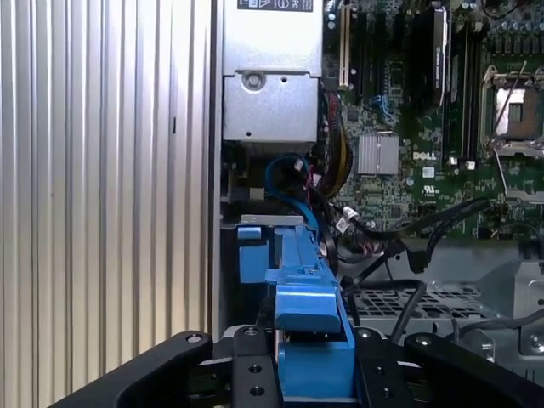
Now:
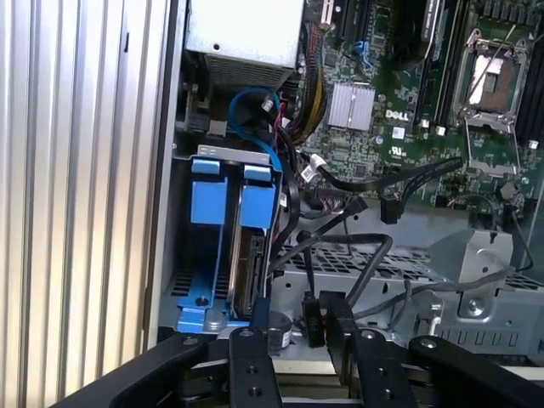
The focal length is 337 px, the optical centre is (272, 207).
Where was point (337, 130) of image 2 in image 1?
[367, 177]
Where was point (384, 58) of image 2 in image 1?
[403, 106]
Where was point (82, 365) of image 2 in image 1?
out of view
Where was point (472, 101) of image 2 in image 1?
[499, 132]
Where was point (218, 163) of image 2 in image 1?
[259, 229]
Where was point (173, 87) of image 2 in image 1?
[216, 171]
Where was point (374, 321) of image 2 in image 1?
hidden
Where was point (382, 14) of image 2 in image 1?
[395, 67]
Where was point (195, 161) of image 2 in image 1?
[239, 230]
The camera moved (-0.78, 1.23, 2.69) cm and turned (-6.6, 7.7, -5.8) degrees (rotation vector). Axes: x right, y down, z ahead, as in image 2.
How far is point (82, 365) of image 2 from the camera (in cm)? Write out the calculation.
In image 1: out of view, so can't triangulate
Depth by eye ≈ 37.2 cm
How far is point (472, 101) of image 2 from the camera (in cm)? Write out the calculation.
In image 1: (499, 132)
Lens distortion: small
Without the rotation = (499, 132) rotated by (6.6, -7.7, 5.8) degrees = (451, 118)
Shift in x = 451 − 472 = -21 px
Pixels from centre = 451 − 272 = 179 px
Depth = (focal length × move right − pixels from centre × move ahead) ÷ shift = (337 × (-0.78) − 179 × 2.69) ÷ (-21) = (-262.86 − 481.51) ÷ (-21) = -744.37 ÷ (-21) = 35.4 cm
